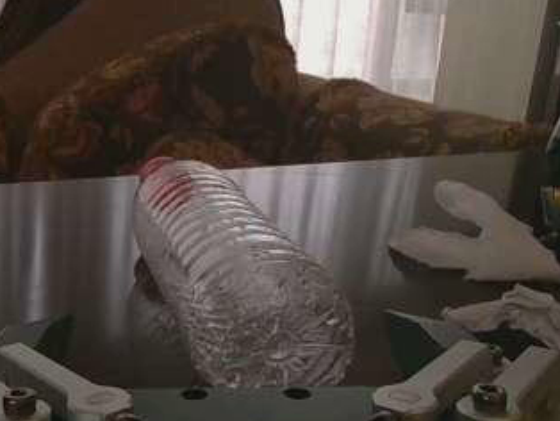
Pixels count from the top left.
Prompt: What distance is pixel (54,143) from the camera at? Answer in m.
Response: Roughly 1.457 m.

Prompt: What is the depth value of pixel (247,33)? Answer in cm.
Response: Depth: 167.7 cm.

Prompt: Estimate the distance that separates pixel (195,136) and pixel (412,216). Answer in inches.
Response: My estimate is 43.2 in.

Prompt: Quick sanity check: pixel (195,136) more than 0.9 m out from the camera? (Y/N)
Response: Y

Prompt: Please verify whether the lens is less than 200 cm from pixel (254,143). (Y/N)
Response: Y

